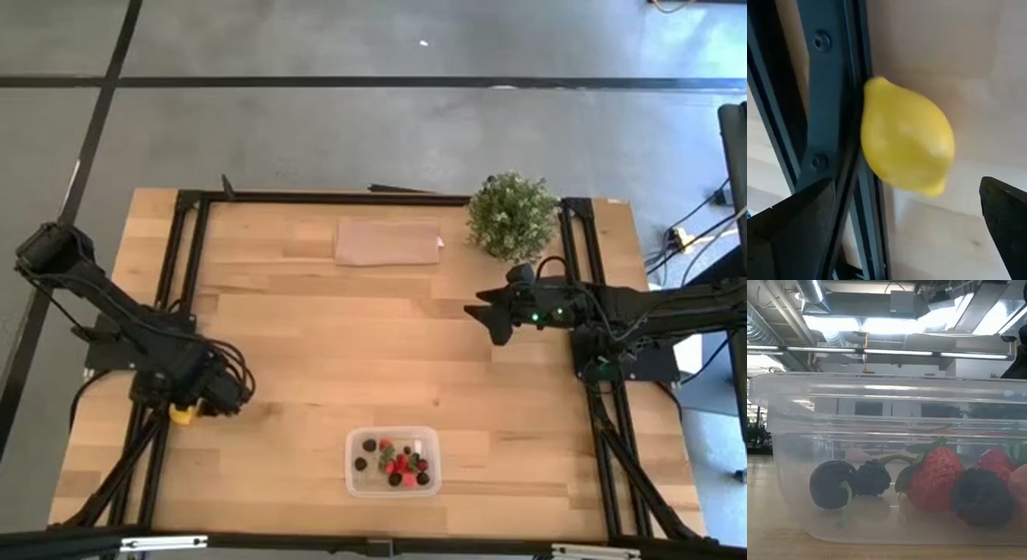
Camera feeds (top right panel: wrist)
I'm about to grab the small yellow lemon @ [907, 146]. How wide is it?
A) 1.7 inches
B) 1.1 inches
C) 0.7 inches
A) 1.7 inches
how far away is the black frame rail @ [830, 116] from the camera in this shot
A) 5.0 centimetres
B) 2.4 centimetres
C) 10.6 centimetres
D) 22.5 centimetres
C) 10.6 centimetres
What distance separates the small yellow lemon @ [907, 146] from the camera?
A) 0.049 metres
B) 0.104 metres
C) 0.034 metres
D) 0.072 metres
B) 0.104 metres
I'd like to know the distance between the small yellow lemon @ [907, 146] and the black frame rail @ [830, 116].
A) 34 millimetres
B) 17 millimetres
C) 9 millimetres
A) 34 millimetres
